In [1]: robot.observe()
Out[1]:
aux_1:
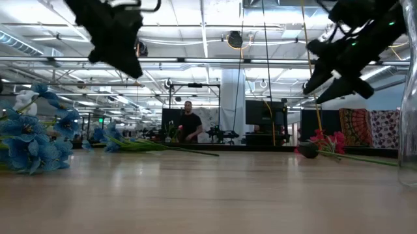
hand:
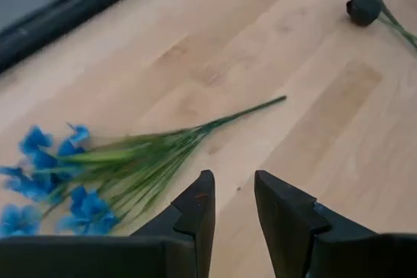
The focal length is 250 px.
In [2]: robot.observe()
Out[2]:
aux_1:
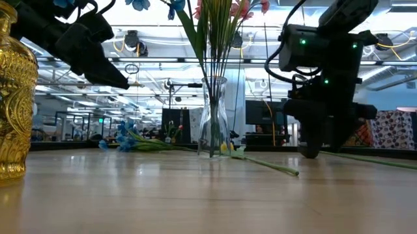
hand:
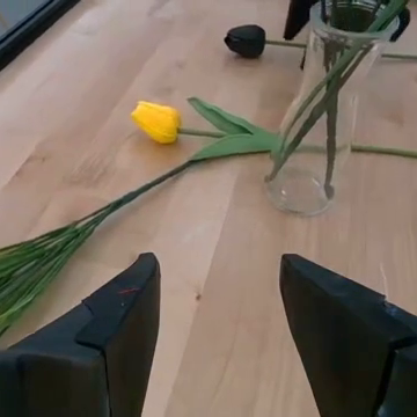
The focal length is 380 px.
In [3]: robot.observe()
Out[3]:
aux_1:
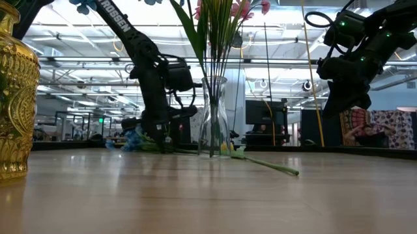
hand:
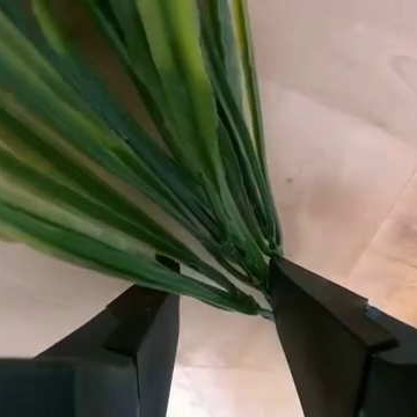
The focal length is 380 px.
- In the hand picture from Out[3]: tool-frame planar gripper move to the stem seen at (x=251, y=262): right by 0.6cm, up by 1.1cm
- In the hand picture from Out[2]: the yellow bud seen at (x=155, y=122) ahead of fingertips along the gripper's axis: 24.2cm
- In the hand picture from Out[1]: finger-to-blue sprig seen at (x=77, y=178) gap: 21.5cm
